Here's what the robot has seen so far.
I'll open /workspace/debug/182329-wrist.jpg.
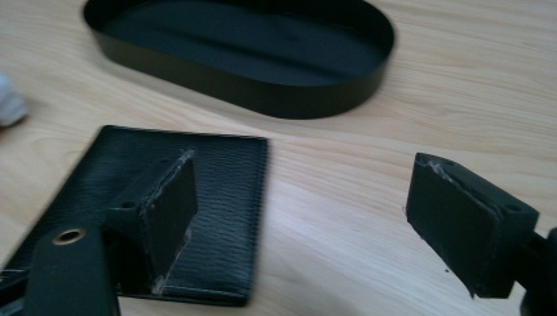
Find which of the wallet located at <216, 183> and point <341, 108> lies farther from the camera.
Comparing how far the wallet located at <216, 183> and point <341, 108> are from the camera, the farther is point <341, 108>.

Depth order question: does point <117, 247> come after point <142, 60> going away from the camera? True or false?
false

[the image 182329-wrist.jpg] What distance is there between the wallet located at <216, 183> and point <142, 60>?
The straight-line distance between the wallet located at <216, 183> and point <142, 60> is 136 millimeters.

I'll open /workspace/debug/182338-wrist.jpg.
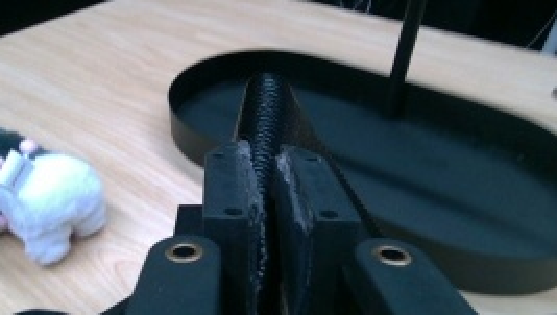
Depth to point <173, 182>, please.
From the viewpoint of this photo, point <173, 182> is 301 millimeters away.

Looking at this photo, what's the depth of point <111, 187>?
From where the picture was taken, point <111, 187> is about 294 millimeters away.

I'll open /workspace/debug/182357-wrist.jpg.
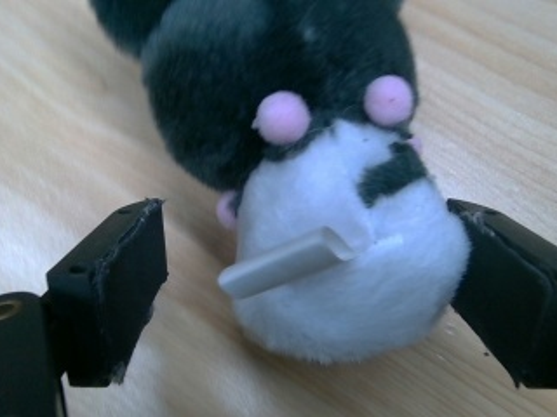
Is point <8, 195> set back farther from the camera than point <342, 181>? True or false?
true

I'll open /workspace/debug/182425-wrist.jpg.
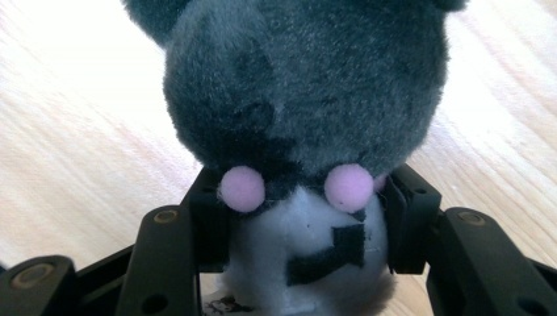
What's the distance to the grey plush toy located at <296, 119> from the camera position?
From where the picture was taken, the grey plush toy located at <296, 119> is about 66 millimeters away.

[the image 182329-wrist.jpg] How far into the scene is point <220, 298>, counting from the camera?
Point <220, 298> appears at a camera distance of 131 millimeters.

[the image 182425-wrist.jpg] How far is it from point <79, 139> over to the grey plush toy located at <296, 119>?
The real-world distance between point <79, 139> and the grey plush toy located at <296, 119> is approximately 115 millimeters.

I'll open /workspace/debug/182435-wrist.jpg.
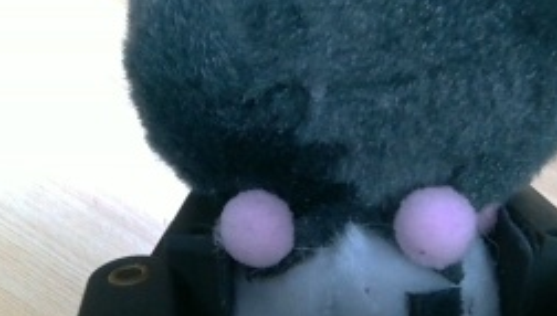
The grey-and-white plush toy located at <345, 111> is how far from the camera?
Looking through the camera, the grey-and-white plush toy located at <345, 111> is about 66 millimeters away.

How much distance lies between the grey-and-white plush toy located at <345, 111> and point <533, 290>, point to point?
The direct distance between the grey-and-white plush toy located at <345, 111> and point <533, 290> works out to 42 millimeters.

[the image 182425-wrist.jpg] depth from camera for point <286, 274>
The camera is separated from point <286, 274> by 74 millimeters.

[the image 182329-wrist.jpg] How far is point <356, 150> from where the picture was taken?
Point <356, 150> appears at a camera distance of 189 millimeters.

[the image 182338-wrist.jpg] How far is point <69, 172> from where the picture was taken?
By my estimate, point <69, 172> is 231 millimeters from the camera.

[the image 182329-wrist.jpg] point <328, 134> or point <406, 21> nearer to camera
Depth-wise, of point <328, 134> and point <406, 21>, the nearer is point <328, 134>.

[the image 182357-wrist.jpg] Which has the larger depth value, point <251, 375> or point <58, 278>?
Given point <251, 375> and point <58, 278>, the farther one from the lens is point <251, 375>.

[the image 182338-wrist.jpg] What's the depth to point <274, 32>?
The camera sees point <274, 32> at a depth of 534 millimeters.

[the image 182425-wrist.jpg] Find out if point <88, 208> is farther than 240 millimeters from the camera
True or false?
false

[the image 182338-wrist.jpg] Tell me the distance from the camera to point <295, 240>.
In camera coordinates, point <295, 240> has a depth of 85 millimeters.

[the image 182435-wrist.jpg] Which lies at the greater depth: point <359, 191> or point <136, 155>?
Between point <136, 155> and point <359, 191>, the one that lies farther from the camera is point <136, 155>.

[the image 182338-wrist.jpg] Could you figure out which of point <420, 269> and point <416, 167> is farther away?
Of point <420, 269> and point <416, 167>, the one sitting further away is point <416, 167>.

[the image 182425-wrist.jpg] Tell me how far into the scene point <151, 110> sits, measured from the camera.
Seen from the camera, point <151, 110> lies at a depth of 127 millimeters.

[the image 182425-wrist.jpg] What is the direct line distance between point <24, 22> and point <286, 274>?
Point <24, 22> and point <286, 274> are 146 millimeters apart.

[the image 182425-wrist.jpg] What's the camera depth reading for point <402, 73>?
Point <402, 73> sits 65 millimeters from the camera.

